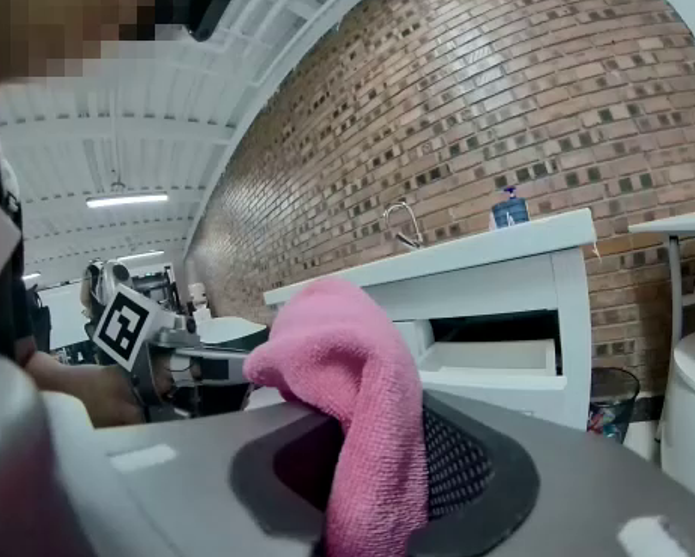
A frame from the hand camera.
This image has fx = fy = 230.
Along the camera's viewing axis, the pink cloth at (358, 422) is 79 mm out.
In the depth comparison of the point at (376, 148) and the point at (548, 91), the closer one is the point at (548, 91).
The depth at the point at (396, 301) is 509 mm.
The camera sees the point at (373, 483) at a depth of 69 mm.
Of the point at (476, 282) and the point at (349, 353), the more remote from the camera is the point at (476, 282).
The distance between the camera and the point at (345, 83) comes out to 1079 mm.
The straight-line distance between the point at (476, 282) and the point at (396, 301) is 192 mm.
